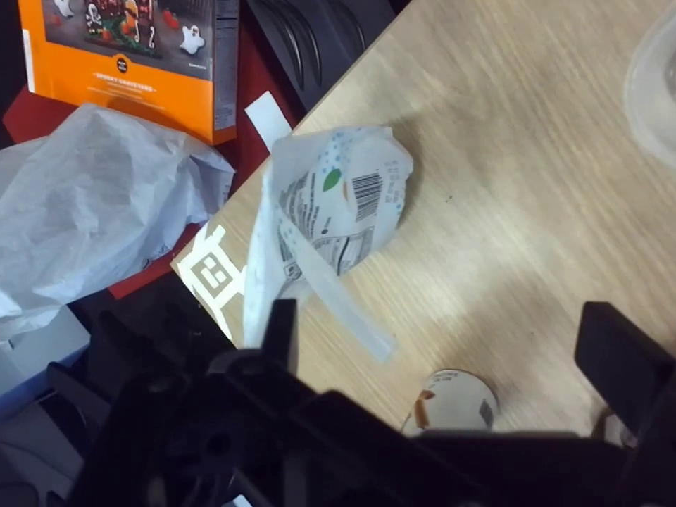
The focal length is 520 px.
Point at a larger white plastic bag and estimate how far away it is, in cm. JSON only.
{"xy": [77, 224], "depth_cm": 61.7}
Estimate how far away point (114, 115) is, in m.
0.64
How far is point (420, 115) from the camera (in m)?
0.38
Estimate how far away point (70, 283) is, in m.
0.62
